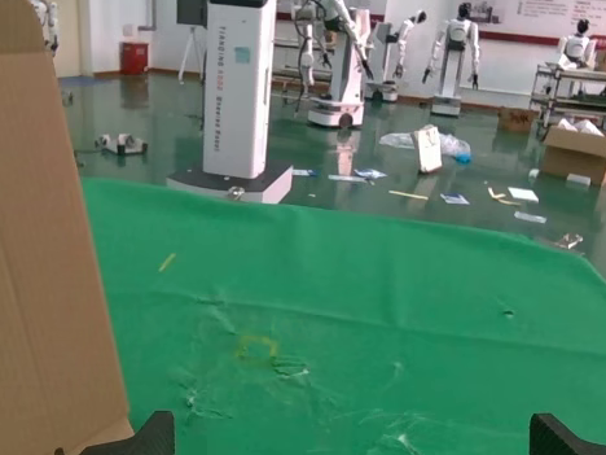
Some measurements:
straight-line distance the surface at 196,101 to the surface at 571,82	3.98 metres.
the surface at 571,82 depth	5.27 metres.
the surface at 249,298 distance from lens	0.55 metres.
